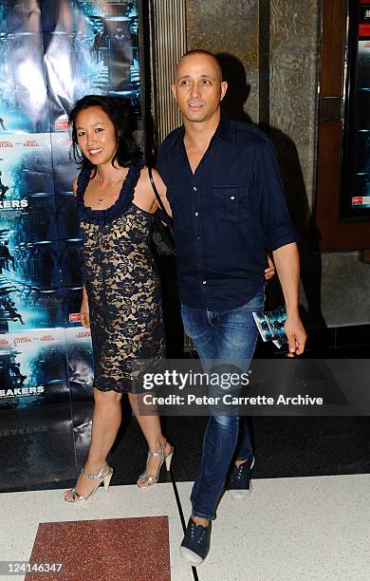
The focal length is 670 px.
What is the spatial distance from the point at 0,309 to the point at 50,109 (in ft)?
2.86

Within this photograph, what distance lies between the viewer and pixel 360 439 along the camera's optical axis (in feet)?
8.98

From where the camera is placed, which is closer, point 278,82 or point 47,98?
point 47,98

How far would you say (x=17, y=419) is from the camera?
3.02m

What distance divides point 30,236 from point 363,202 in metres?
1.68

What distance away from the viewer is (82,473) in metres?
2.35

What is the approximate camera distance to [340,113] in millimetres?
3256

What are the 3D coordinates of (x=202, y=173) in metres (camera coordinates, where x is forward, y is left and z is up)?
(1.92, -0.05, 0.34)

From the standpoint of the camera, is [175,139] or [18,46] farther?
[18,46]

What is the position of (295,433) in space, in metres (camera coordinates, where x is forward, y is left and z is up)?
(2.81, -0.46, -0.60)

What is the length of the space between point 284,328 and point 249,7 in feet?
6.49

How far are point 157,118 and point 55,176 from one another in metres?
0.69

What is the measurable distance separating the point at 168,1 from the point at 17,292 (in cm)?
147

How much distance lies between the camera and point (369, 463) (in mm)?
2541

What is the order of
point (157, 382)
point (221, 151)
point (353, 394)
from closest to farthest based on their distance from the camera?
point (221, 151) → point (157, 382) → point (353, 394)

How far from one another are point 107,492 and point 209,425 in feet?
1.84

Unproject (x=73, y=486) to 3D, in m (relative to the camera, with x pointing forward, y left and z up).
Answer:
(2.42, 0.40, -0.71)

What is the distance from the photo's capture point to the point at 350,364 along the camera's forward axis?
11.7ft

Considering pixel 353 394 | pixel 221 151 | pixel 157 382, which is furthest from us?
pixel 353 394

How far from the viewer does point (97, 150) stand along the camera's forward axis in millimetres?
2051

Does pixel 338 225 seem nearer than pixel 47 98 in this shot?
No

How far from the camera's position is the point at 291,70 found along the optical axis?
10.7 feet

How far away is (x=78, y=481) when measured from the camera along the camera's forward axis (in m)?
2.33
